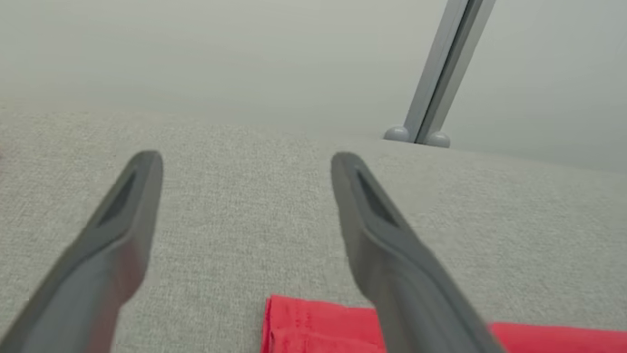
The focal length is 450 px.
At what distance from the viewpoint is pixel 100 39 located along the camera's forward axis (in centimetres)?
62.1

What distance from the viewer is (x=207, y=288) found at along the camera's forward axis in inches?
9.30

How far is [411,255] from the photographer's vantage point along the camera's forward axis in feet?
0.26

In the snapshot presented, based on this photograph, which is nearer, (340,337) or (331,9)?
(340,337)

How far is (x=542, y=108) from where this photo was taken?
74.3cm

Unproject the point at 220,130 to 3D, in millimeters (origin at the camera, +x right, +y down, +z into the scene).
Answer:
(-84, -41, 392)

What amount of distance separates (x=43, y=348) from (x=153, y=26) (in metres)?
0.64

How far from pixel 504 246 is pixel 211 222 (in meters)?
0.20

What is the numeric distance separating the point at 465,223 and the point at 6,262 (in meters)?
0.29

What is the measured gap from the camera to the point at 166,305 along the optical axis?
0.22 m

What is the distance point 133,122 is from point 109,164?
0.08 metres

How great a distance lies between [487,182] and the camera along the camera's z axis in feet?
1.31

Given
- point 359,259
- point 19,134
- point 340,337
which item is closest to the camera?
point 359,259

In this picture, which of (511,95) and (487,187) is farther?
(511,95)

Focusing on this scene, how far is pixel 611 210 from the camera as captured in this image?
0.40m

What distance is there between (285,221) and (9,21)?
1.935 ft

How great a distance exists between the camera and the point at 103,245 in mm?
73

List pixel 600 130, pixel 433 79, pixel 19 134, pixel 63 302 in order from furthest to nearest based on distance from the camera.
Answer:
pixel 600 130 → pixel 433 79 → pixel 19 134 → pixel 63 302

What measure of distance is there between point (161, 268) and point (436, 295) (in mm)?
198

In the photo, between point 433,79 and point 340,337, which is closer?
point 340,337

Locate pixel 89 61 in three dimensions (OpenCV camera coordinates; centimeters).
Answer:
(-34.7, -17.7, 63.8)

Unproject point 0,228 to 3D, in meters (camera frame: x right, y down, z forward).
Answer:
(-0.181, 0.031, 0.238)

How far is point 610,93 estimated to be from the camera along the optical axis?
28.89 inches
